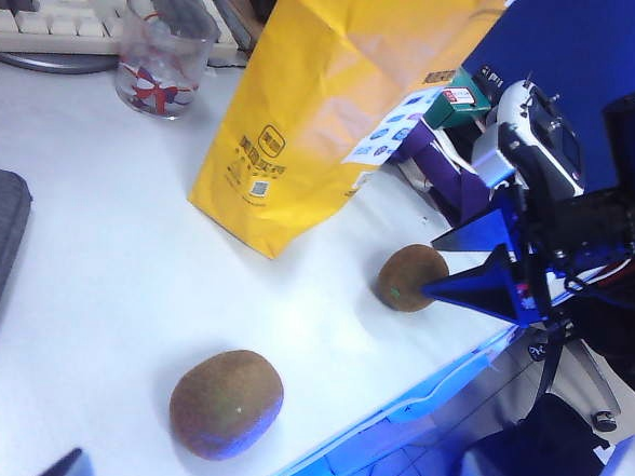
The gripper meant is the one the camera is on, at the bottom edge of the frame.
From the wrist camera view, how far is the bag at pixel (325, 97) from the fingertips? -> about 25.9 centimeters
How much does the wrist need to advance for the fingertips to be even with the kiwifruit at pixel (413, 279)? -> about 30.9 centimeters
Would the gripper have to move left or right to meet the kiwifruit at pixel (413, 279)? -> right
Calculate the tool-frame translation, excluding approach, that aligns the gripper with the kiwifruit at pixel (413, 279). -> 8.7 centimeters to the right and 14.6 centimeters down
